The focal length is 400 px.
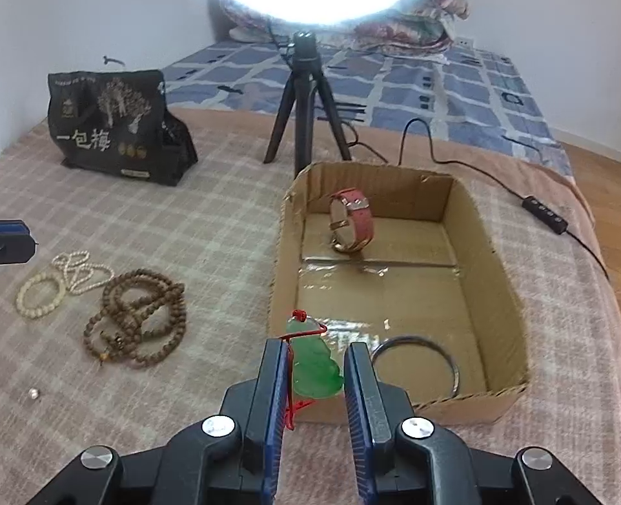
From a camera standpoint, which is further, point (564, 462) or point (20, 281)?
point (20, 281)

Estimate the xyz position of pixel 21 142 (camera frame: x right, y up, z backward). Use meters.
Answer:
(-0.548, 0.207, -0.588)

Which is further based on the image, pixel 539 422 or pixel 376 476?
pixel 539 422

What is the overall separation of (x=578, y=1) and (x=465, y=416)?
5.532 ft

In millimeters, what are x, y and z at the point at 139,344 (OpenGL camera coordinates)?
(-142, -77, -304)

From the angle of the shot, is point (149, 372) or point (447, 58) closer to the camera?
point (149, 372)

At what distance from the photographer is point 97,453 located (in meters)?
0.062

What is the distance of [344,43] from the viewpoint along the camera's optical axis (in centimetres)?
108.2

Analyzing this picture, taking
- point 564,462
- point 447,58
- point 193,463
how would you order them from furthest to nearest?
point 447,58
point 564,462
point 193,463

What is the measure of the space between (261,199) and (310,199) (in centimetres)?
6.5

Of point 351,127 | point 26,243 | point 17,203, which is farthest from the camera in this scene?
point 351,127

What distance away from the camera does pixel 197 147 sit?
55.4cm

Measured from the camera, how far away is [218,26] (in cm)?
116.5

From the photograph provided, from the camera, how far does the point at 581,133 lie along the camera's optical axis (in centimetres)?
141.2

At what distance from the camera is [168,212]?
1.438ft

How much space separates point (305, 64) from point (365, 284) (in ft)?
0.772

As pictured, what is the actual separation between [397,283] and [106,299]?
10.56 inches

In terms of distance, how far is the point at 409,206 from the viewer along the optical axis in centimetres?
42.7

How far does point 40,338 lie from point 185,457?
12.83 inches

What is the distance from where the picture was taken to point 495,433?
251 millimetres

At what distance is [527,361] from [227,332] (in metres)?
0.228

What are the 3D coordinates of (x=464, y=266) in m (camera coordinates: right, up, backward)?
(0.147, -0.014, -0.360)

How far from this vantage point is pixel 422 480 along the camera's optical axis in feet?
0.210
